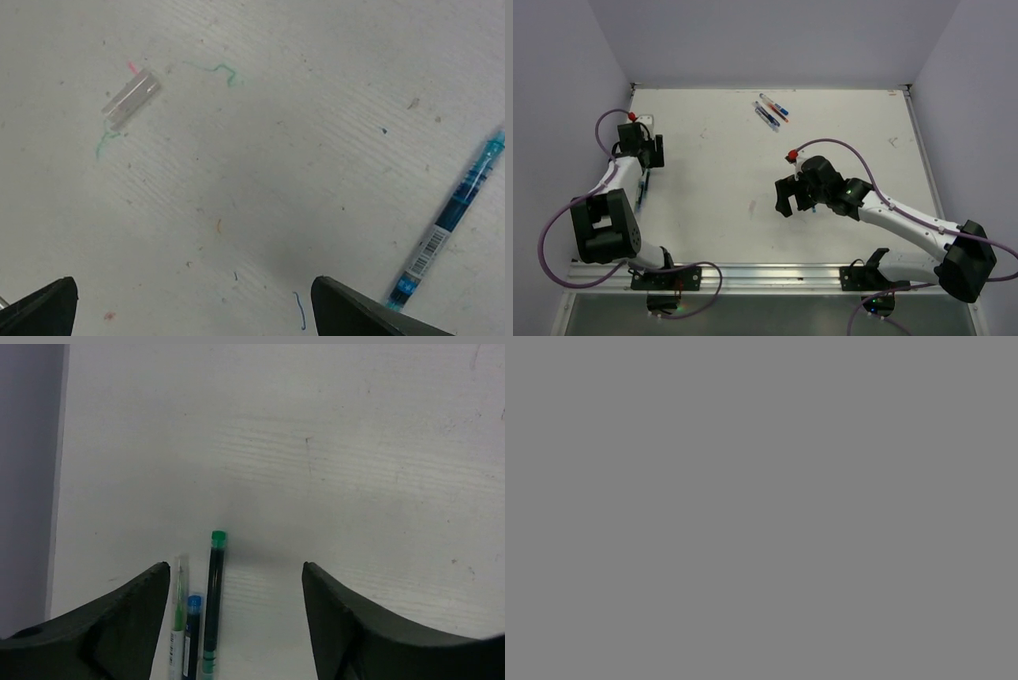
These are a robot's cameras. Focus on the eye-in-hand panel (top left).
fingertips to the blue pen at (446, 223) = 14.9 cm
